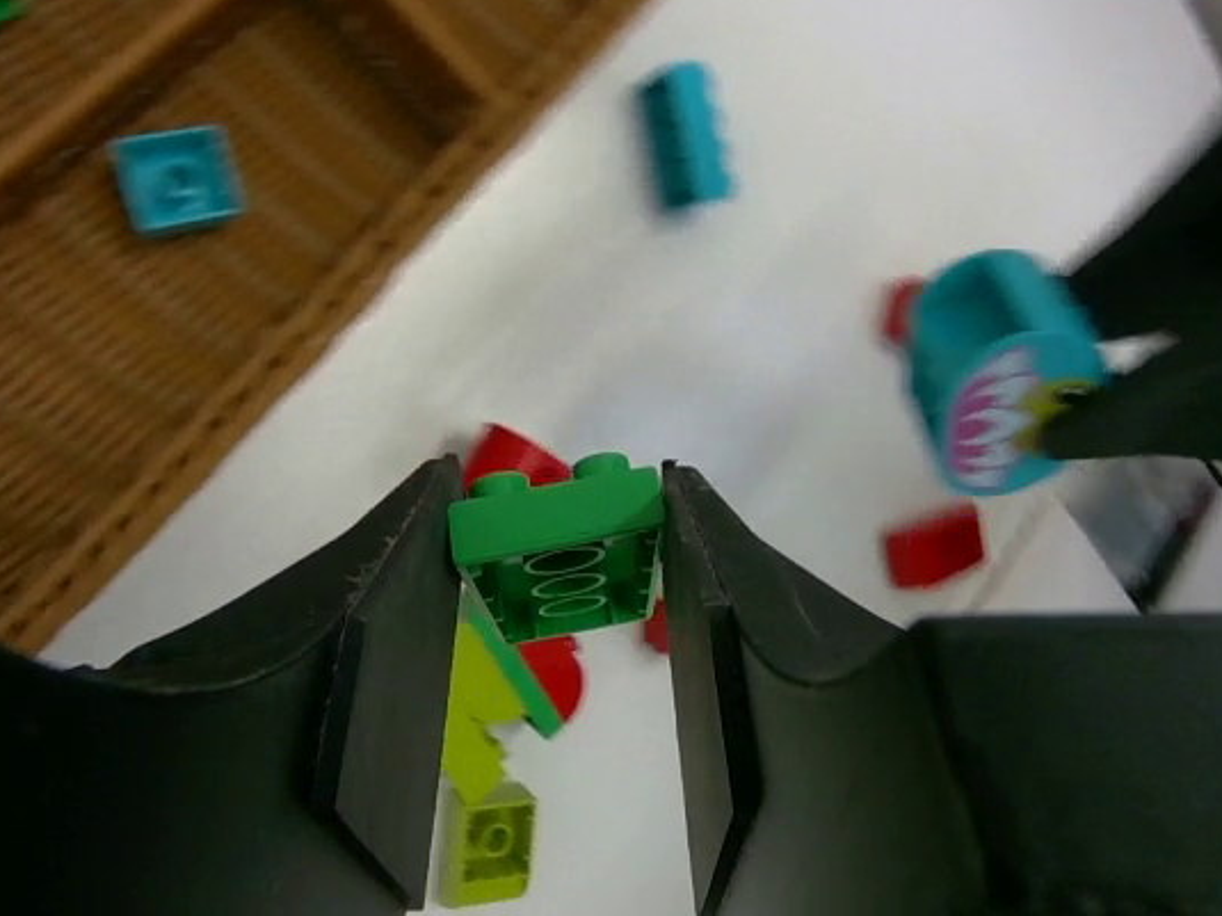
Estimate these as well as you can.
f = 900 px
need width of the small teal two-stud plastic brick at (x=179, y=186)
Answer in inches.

1.4 inches.

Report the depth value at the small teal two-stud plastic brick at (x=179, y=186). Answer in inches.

12.2 inches.

